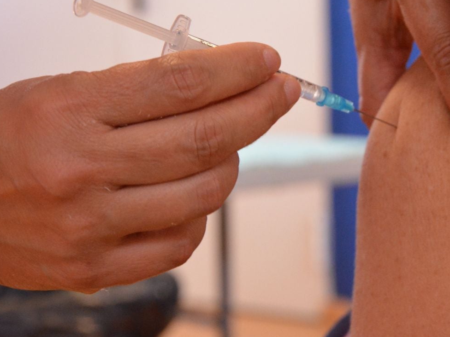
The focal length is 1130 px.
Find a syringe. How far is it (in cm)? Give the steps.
Location: (193, 42)
Opposite edges: (74, 0), (394, 126)
Span in the image = √((394 − 74)² + (126 − 0)²) = 344 px
True span ≈ 13.5 cm
Distance from the camera = focal length × true span ÷ span in the image = 1130 × 13.5 ÷ 344 = 44.3 cm
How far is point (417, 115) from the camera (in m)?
0.44
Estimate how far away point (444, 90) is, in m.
0.44
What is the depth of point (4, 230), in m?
0.42
